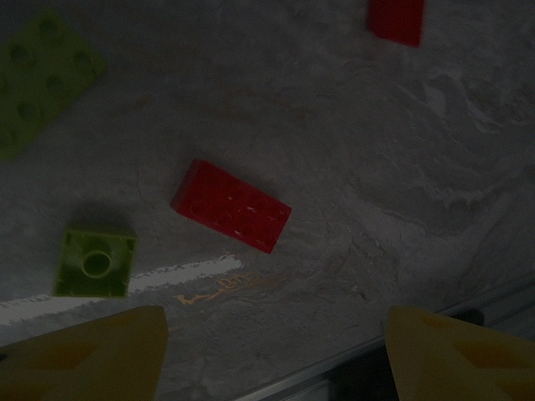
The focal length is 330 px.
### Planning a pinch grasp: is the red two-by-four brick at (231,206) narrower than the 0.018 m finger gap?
Nope.

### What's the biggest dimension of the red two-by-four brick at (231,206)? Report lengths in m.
That's around 0.065 m.

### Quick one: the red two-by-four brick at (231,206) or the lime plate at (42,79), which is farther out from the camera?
the red two-by-four brick

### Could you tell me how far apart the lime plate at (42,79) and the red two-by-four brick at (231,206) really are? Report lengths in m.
About 0.105 m, straight-line.

